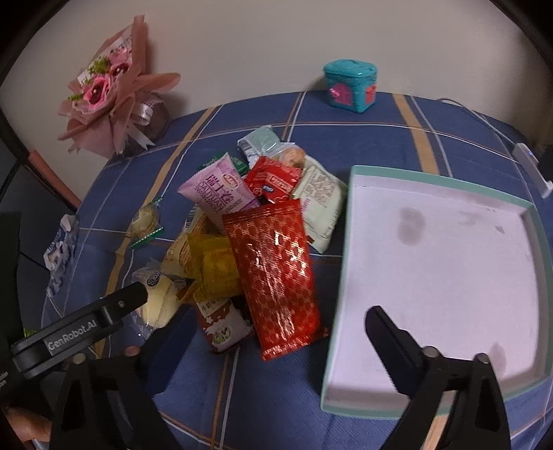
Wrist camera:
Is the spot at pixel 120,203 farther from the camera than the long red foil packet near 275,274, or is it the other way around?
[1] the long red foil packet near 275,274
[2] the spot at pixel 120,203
2

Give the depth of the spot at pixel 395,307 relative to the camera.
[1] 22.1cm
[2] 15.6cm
2

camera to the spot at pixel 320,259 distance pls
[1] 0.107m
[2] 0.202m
2

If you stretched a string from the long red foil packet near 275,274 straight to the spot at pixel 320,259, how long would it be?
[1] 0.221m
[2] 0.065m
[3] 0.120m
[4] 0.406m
2

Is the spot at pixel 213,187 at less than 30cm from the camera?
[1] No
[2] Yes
2

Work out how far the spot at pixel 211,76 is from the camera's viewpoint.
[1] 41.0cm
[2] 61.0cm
1

